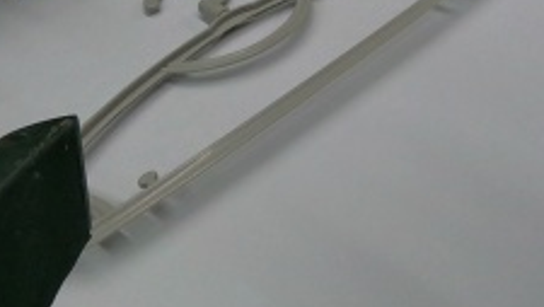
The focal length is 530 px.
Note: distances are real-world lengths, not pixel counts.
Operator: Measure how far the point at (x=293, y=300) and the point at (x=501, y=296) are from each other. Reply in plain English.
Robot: My estimate is 8.4 cm.
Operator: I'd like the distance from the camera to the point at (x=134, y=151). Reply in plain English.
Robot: Its depth is about 29.1 cm.
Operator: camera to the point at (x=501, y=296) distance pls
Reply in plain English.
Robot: I'd estimate 21.6 cm.
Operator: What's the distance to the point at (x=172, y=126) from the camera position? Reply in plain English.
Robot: Close to 30.0 cm.
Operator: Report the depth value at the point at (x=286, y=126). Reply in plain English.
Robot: The camera is 29.0 cm from the point at (x=286, y=126).
